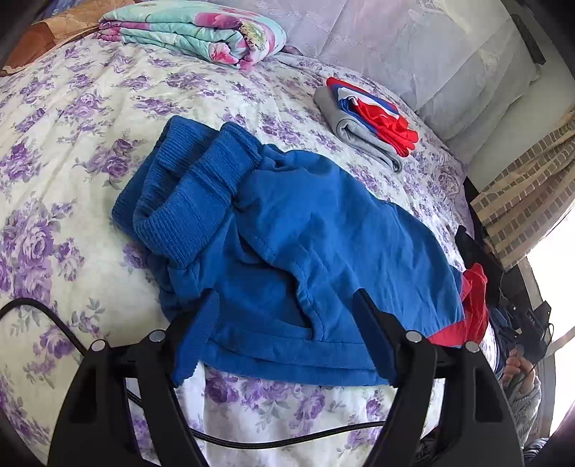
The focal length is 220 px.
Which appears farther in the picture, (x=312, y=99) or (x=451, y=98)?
(x=451, y=98)

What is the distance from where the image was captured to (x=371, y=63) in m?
0.566

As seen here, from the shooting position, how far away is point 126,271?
0.291 ft

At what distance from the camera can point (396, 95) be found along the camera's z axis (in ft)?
2.097

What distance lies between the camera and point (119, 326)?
7.4cm

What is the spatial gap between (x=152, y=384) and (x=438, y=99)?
1042 mm

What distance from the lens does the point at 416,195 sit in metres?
0.464

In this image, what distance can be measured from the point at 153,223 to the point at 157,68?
0.983 feet

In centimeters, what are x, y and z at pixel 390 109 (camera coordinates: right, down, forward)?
(25.8, -31.0, 43.1)

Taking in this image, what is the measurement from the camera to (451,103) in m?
0.592

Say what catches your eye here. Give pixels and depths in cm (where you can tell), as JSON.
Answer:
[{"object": "pants", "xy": [306, 230], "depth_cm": 14.1}, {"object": "rolled quilt", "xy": [201, 32]}, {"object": "floral bedspread", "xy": [72, 107]}]

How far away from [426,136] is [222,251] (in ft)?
3.048

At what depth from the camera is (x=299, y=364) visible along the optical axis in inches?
4.34

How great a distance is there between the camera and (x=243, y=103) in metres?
0.259

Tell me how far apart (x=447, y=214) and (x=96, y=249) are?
86.3 centimetres

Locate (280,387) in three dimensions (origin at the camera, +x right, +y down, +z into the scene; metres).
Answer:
(-0.003, 0.090, 0.110)

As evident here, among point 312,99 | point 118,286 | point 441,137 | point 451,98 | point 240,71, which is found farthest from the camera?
point 441,137

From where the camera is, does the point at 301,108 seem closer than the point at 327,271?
No
